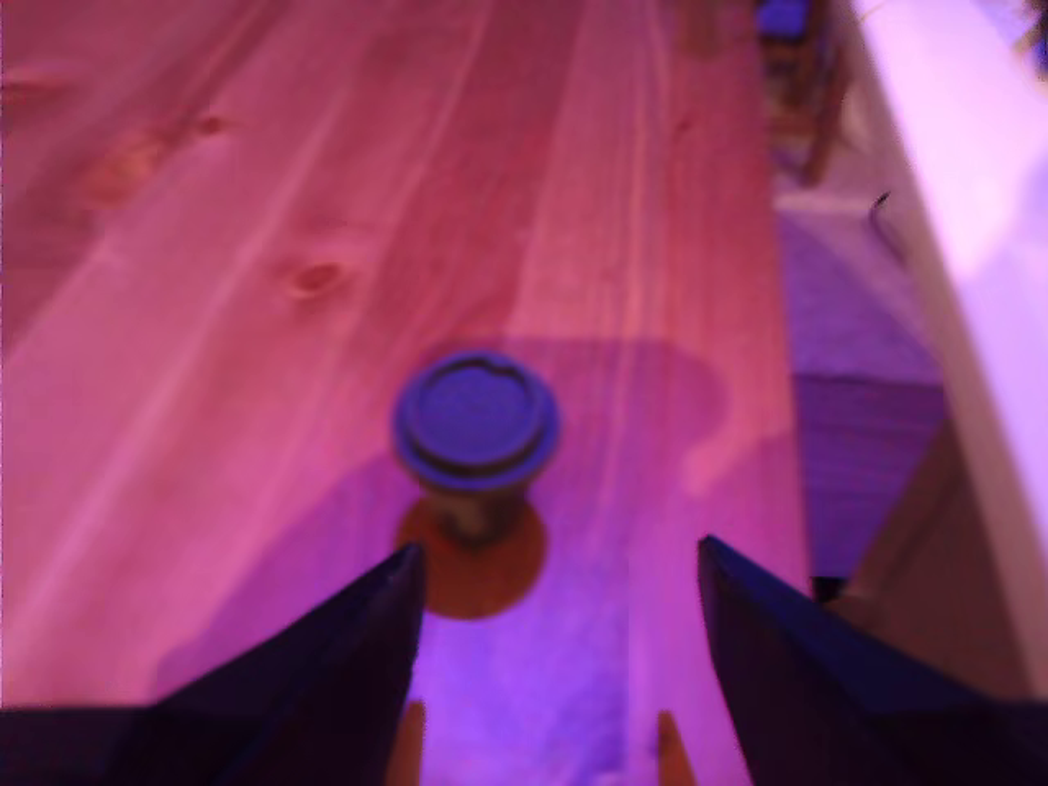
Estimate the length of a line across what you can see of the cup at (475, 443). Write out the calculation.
Physical size ≈ 3.4 cm
Edges: (398, 399), (534, 477)
Size in pixels = √((534 - 398)² + (477 - 399)²) = 157 px
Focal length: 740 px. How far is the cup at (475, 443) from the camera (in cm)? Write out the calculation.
Distance from the camera = focal length · physical size / size in pixels = 740 · 3.4 / 157 = 16.0 cm
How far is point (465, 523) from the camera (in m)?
0.170
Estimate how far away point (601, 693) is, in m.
0.161
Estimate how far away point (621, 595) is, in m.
0.175
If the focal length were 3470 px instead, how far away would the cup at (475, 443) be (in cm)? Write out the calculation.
Distance from the camera = focal length · physical size / size in pixels = 3470 · 3.4 / 157 = 75.1 cm
